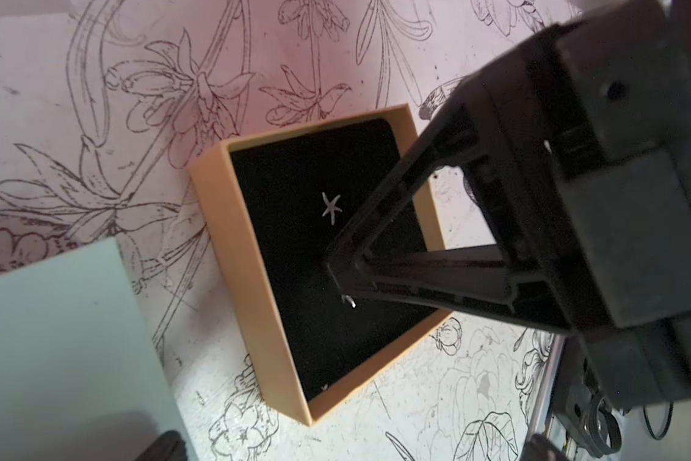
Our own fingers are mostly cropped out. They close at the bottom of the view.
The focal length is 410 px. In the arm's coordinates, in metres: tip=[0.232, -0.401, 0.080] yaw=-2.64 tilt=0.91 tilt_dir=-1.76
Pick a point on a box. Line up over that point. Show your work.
Box: at (284, 183)
Where the gripper would land: (234, 405)
Gap right in the image: about 0.004 m
Gap up in the image: about 0.072 m
Image right, in the arm's axes = (cos(yaw), sin(yaw)) = (cos(-2.64), sin(-2.64)) = (-0.877, -0.481)
Image up, in the arm's axes = (-sin(yaw), cos(yaw)) = (0.481, -0.877)
Move = gap right * image right + gap up * image up = 0.004 * (-0.877, -0.481) + 0.072 * (0.481, -0.877) = (0.031, -0.065) m
Target = tip + move = (0.232, -0.401) + (0.031, -0.065) = (0.263, -0.466) m
Length of the move = sqrt(0.031^2 + (-0.065)^2) = 0.072 m
Lined up already (within 0.02 m)? 0.072 >= 0.02, so no
